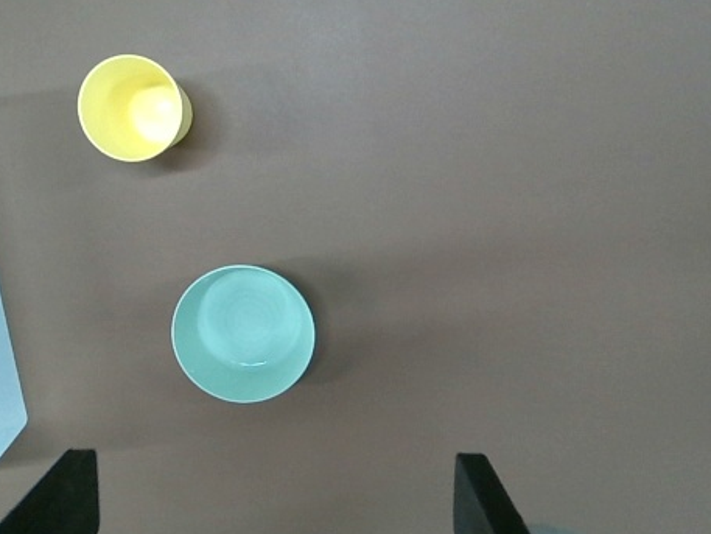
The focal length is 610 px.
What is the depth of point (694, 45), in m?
0.504
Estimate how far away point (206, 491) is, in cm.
58.7
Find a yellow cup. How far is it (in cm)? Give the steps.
Location: (134, 111)
Edges: (95, 145), (167, 74)
Span in pixels = √((167 − 95)² + (145 − 74)²) = 101 px
Physical span ≈ 8.2 cm
Depth = focal length × physical span / span in pixels = 610 × 8.2 / 101 = 49.5 cm
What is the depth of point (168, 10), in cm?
50.7
